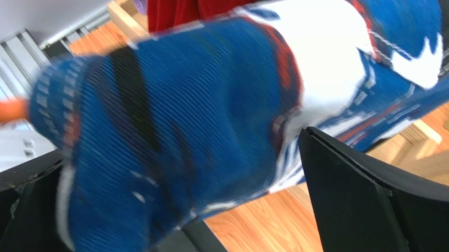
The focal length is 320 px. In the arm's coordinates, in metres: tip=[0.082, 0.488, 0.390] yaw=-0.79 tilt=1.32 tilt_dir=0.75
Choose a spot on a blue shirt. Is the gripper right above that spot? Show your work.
Blue shirt: pixel (209, 115)
Spot straight below the gripper: (209, 134)
Gap right in the picture ≈ -0.004 m
Gap up in the picture ≈ -0.013 m (as if seen from straight overhead; perspective puts the point's pixel above the landing spot)
Picture right, in the arm's axes = (cos(yaw), sin(yaw)) = (cos(-0.79), sin(-0.79)) = (0.704, -0.710)
Picture up, in the arm's axes = (-sin(yaw), cos(yaw)) = (0.710, 0.704)
Move = gap right · picture right + gap up · picture up = -0.004 · (0.704, -0.710) + (-0.013) · (0.710, 0.704) = (-0.012, -0.006) m
Target = tip + move = (0.082, 0.488) + (-0.012, -0.006) = (0.070, 0.482) m
Length of the move = √((-0.012)² + (-0.006)²) = 0.013 m
Lined up (within 0.02 m)? 0.013 < 0.02, so yes
